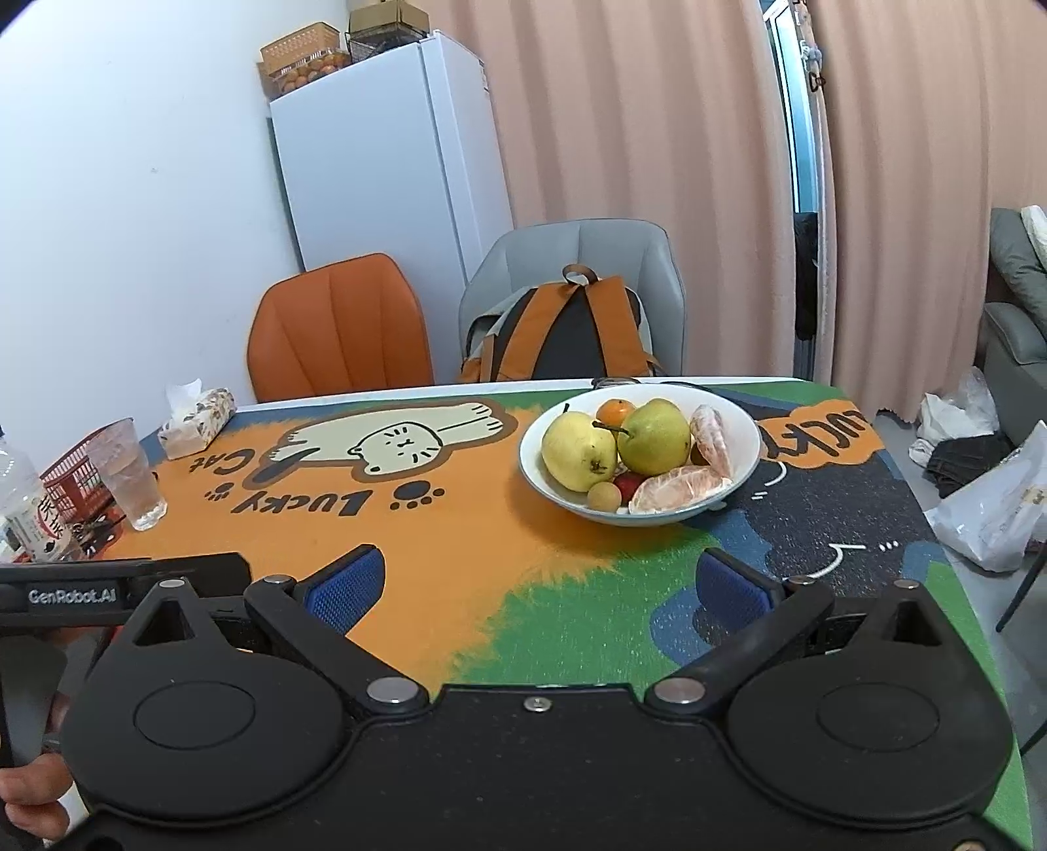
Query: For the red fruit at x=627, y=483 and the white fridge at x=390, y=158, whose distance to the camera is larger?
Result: Looking at the red fruit at x=627, y=483 and the white fridge at x=390, y=158, the one further back is the white fridge.
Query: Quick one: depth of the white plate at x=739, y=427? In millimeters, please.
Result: The white plate at x=739, y=427 sits 406 mm from the camera.
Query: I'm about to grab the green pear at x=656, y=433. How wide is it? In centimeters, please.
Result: The physical width of the green pear at x=656, y=433 comes out to 5.9 cm.
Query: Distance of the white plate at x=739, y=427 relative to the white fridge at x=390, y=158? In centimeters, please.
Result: The distance separating the white fridge at x=390, y=158 and the white plate at x=739, y=427 is roughly 109.7 cm.
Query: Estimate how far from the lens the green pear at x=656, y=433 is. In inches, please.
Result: In this image, the depth of the green pear at x=656, y=433 is roughly 14.1 in.
